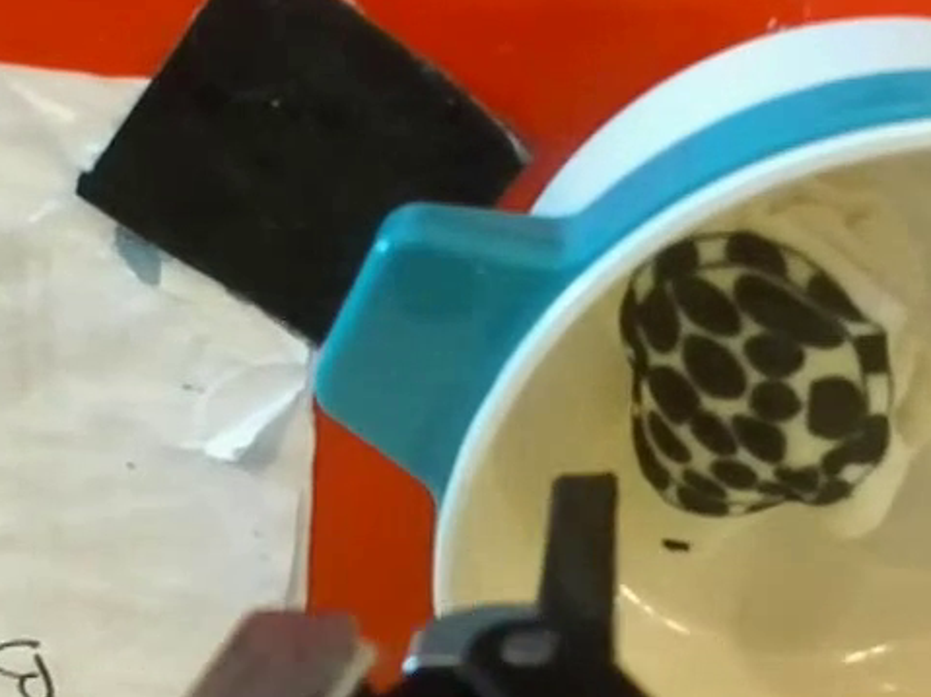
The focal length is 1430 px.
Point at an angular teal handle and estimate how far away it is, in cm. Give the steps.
Pixel: (465, 274)
Endpoints: (364, 440), (500, 213)
Apparent span = √((500 - 364)² + (440 - 213)²) = 265 px
Physical span ≈ 3.3 cm
Distance from the camera = focal length × physical span / apparent span = 1430 × 3.3 / 265 = 17.8 cm
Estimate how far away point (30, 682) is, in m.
0.258
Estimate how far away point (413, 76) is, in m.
0.206
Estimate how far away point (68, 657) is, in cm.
25.5
